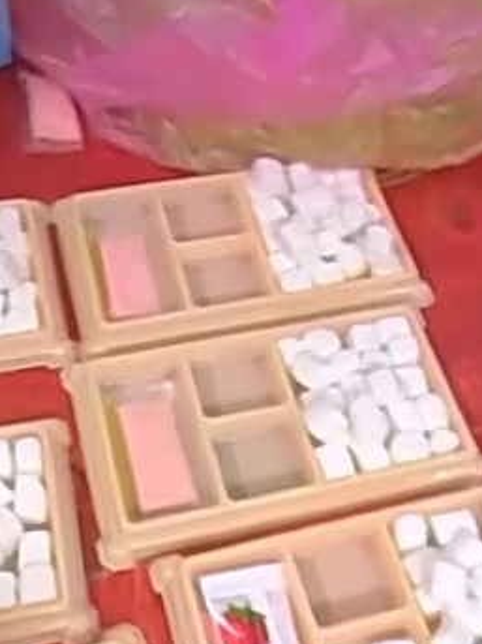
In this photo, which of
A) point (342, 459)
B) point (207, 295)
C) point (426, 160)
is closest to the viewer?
point (342, 459)

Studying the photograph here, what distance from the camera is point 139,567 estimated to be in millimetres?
374

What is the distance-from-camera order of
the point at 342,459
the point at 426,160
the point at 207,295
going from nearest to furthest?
the point at 342,459 → the point at 207,295 → the point at 426,160

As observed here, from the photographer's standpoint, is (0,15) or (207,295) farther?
(0,15)

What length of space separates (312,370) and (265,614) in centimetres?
9.5

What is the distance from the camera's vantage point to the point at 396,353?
1.380 feet

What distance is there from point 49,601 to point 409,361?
156 mm

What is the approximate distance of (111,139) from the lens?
1.627ft

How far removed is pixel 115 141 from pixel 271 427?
0.532ft

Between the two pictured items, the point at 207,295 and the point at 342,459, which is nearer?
the point at 342,459

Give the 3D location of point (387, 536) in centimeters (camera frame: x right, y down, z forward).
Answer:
(4.9, 7.1, 37.8)

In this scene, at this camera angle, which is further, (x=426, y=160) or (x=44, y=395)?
(x=426, y=160)

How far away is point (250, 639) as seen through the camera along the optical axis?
35.1 centimetres

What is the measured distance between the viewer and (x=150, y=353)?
1.366 feet

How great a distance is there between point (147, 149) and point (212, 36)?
7.7 centimetres

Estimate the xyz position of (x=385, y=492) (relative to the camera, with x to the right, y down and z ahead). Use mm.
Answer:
(50, 58, 388)

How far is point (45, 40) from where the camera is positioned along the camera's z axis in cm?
48.2

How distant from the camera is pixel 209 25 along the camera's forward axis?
437 mm

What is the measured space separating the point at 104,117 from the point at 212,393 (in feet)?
0.474

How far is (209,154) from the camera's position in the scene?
47.9cm

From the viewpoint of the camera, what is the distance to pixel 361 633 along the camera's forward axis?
36.1 cm

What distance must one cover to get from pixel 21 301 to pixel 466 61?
7.66 inches

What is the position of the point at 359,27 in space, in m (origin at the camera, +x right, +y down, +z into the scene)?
(0.045, -0.113, 0.423)
